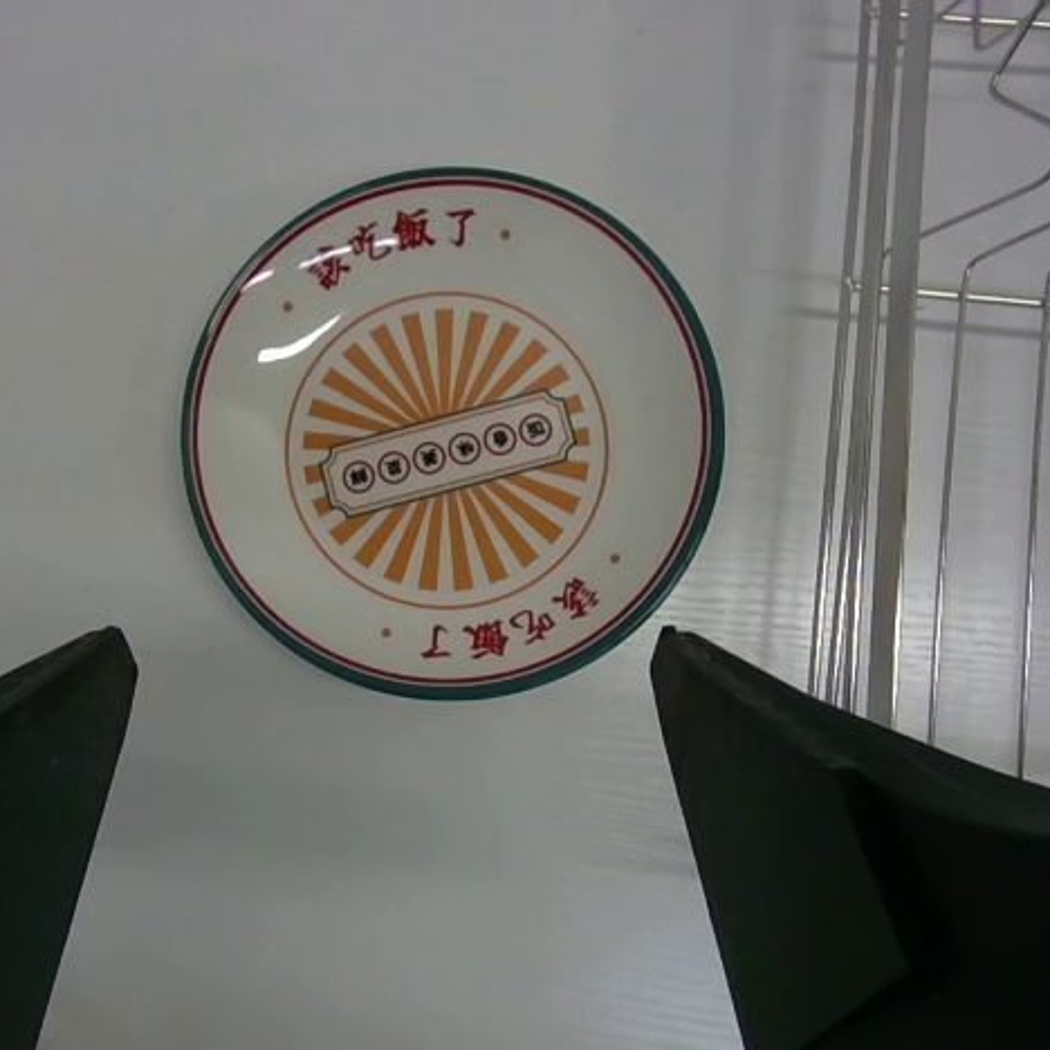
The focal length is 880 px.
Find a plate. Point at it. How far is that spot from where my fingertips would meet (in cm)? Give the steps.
Where the fingertips would meet: at (388, 649), depth ≈ 14.9 cm
Plate: at (452, 416), depth ≈ 34.3 cm
Ahead = object depth − fingertip depth = 34.3 − 14.9 = 19.4 cm
Right of the fingertips ≈ 1.6 cm
Down from the fingertips ≈ -6.6 cm
Total distance = √(ahead² + right² + down²) = √(19.4² + 1.6² + (-6.6)²) = 20.6 cm
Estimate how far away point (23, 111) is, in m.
0.372
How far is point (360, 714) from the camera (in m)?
0.336
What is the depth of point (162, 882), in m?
0.333
